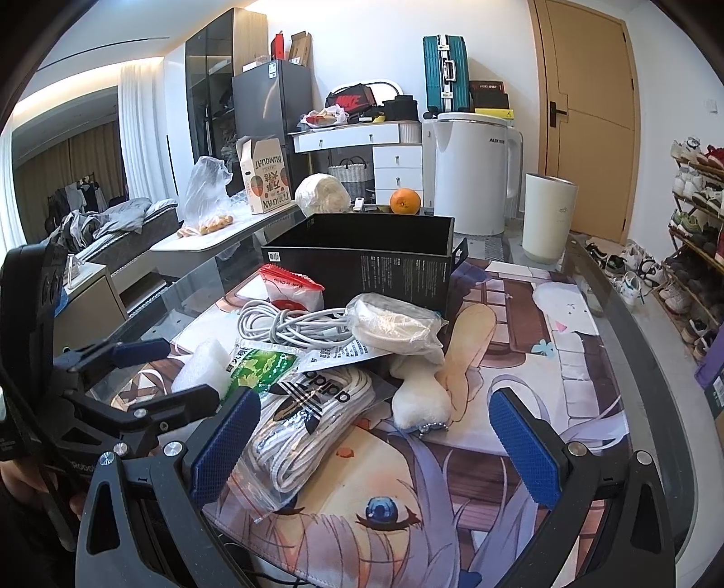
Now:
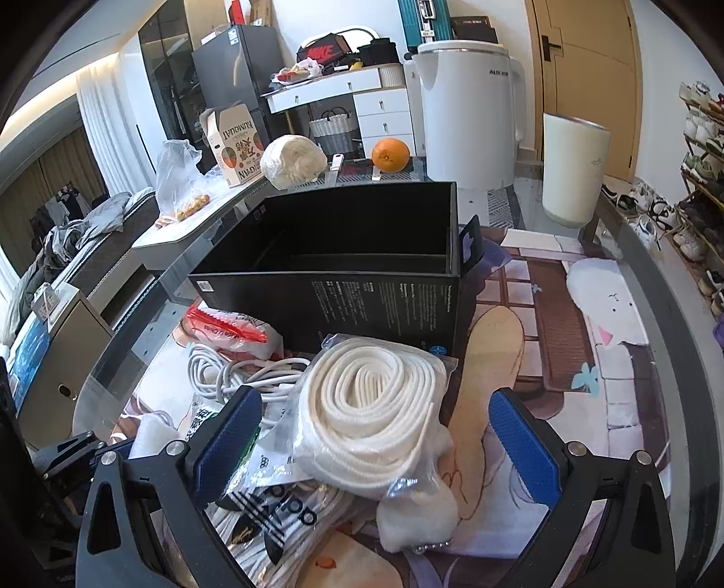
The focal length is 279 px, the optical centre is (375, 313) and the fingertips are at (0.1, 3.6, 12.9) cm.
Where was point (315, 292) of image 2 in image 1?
[361, 264]
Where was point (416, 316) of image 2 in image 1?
[423, 285]
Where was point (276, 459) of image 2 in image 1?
[323, 358]
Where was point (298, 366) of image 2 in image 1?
[337, 314]
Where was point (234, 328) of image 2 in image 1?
[301, 279]
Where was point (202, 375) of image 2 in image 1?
[253, 323]
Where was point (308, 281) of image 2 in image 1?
[359, 256]
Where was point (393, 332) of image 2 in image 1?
[407, 297]
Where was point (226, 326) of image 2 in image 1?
[295, 278]
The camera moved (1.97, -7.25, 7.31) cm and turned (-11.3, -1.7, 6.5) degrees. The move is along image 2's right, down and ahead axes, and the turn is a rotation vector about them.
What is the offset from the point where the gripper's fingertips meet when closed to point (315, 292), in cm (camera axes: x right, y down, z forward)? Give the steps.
Match in image 1: (361, 264)
Lens distortion: small
With the camera's turn undone = (361, 264) rotated by (11.3, 1.7, -6.5) degrees = (360, 206)
Disparity in y = 206 − 292 = -86 px
Pixels from centre = 206 − 313 = -107 px
Depth = (focal length × move down − pixels from centre × move ahead) / disparity = (279 × (-7.25) − (-107) × 7.31) / (-86) = (-2022.75 − (-782.17)) / (-86) = -1240.58 / (-86) = 14.4 cm
Right of the camera = (x − centre x) × depth / focal length = (315 − 375) × 14.4 / 279 = -3.1 cm
Down from the camera = (y − centre y) × depth / focal length = (292 − 313) × 14.4 / 279 = -1.1 cm
From the fingertips = (right, down, depth) − fingertips = (-3.1, -1.1, 14.4) − (0.1, 3.6, 12.9) = (-3.2, -4.7, 1.5) cm
Would closing now pinch that exact spot? no
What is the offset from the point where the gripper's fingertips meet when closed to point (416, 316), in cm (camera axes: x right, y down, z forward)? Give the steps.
Match in image 1: (423, 285)
Lens distortion: small
With the camera's turn undone = (423, 285) rotated by (11.3, 1.7, -6.5) degrees = (427, 221)
Disparity in y = 221 − 316 = -95 px
Pixels from centre = 221 − 313 = -92 px
Depth = (focal length × move down − pixels from centre × move ahead) / disparity = (279 × (-7.25) − (-92) × 7.31) / (-95) = (-2022.75 − (-672.52)) / (-95) = -1350.23 / (-95) = 14.2 cm
Right of the camera = (x − centre x) × depth / focal length = (416 − 375) × 14.2 / 279 = 2.1 cm
Down from the camera = (y − centre y) × depth / focal length = (316 − 313) × 14.2 / 279 = 0.2 cm
From the fingertips = (right, down, depth) − fingertips = (2.1, 0.2, 14.2) − (0.1, 3.6, 12.9) = (2.0, -3.4, 1.3) cm
Would closing now pinch that exact spot? no
